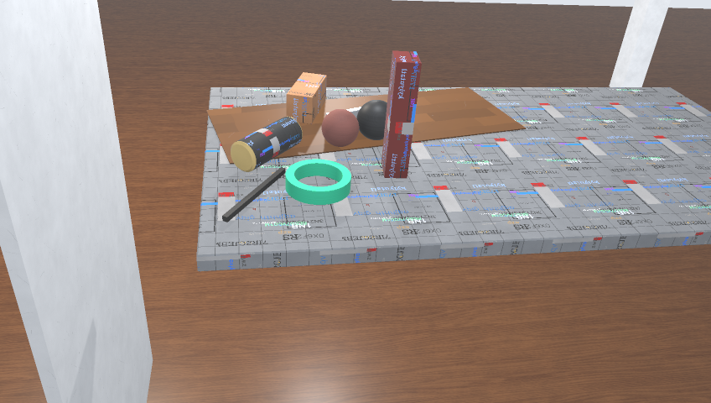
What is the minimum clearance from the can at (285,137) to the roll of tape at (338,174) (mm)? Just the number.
45
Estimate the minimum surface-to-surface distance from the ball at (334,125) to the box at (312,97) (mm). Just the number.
64
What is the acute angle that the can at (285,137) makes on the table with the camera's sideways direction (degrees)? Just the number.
58
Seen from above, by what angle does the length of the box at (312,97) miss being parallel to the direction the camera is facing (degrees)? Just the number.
8
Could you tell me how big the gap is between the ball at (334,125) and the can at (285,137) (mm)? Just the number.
36
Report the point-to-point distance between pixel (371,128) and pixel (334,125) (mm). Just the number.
73
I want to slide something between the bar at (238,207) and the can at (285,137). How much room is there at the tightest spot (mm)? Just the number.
23
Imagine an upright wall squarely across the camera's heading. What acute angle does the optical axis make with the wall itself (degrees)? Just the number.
58
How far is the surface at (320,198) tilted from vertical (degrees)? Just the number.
0
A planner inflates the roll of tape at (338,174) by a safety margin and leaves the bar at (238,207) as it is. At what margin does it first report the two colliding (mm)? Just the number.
16
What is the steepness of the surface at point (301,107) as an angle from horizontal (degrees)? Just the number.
90
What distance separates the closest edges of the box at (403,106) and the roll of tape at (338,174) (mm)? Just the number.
65
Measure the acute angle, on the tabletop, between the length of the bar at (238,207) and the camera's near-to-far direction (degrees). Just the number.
21
